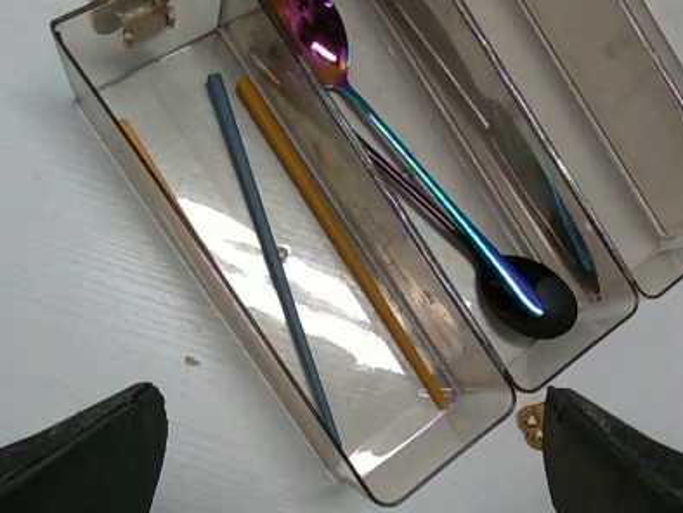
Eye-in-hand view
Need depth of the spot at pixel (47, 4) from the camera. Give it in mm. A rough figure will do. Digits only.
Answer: 330
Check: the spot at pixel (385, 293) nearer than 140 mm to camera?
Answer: no
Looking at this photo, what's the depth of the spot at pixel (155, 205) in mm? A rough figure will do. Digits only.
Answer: 315
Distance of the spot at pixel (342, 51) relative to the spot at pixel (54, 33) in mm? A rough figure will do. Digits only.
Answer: 132
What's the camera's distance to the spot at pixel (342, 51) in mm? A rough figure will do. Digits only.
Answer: 341
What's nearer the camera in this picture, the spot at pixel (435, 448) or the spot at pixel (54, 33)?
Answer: spot at pixel (54, 33)
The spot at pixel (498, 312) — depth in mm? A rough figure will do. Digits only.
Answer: 349
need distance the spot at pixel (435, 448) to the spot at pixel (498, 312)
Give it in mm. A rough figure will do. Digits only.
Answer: 82
